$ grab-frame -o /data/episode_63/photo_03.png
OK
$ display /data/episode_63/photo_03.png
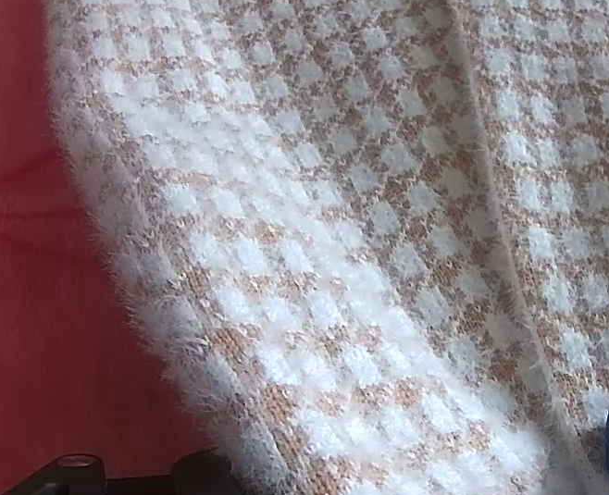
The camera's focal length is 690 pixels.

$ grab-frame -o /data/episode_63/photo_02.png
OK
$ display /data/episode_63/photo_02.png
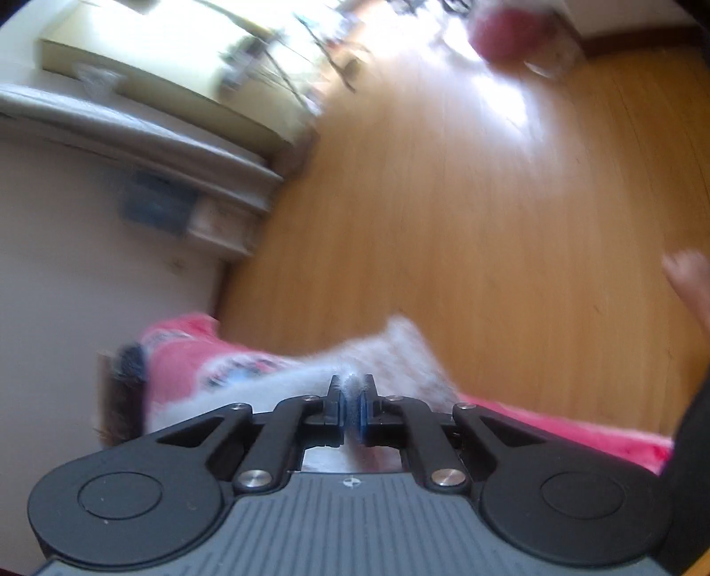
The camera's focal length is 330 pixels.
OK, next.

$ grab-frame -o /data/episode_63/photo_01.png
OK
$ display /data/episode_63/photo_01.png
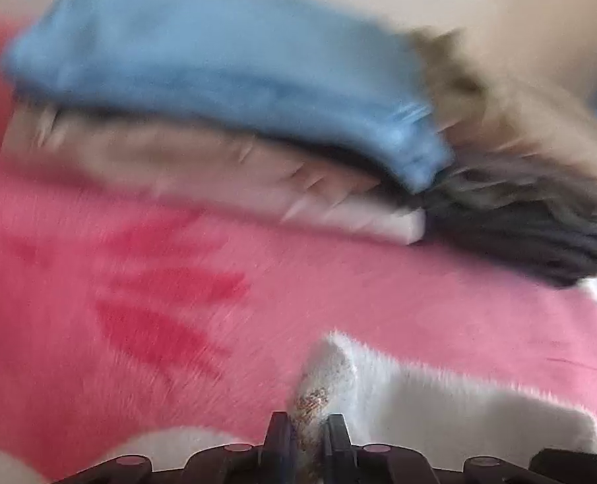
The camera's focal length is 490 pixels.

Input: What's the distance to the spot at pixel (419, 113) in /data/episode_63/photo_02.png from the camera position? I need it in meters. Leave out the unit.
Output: 0.999
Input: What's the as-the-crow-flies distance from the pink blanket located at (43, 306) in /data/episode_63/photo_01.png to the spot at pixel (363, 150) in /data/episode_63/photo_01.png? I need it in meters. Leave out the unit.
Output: 0.200
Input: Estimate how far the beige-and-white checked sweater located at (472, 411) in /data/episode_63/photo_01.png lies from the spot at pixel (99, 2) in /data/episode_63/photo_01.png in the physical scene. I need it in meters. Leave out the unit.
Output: 0.326
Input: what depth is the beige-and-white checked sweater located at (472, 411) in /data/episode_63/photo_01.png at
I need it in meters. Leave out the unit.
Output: 0.159
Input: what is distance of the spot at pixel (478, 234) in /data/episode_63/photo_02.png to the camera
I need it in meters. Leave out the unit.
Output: 0.747
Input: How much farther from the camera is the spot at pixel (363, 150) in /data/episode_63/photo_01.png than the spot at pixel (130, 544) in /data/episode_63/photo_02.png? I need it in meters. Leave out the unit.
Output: 0.264
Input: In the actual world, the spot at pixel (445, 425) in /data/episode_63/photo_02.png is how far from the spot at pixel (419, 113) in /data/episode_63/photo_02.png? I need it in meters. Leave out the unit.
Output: 1.159
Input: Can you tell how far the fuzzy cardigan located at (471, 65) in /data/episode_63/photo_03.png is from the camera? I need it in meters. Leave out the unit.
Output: 0.181
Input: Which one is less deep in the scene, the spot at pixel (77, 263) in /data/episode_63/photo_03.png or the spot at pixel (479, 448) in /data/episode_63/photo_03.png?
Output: spot at pixel (479, 448) in /data/episode_63/photo_03.png
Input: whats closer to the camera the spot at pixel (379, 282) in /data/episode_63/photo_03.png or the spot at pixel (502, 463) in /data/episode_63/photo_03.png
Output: spot at pixel (502, 463) in /data/episode_63/photo_03.png
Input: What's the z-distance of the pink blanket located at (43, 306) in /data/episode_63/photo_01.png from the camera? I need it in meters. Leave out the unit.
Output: 0.225
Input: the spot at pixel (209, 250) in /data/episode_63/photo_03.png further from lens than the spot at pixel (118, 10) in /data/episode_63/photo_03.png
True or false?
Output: False.
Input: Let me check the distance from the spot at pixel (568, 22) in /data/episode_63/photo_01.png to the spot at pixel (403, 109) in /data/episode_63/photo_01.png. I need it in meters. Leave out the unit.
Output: 1.168
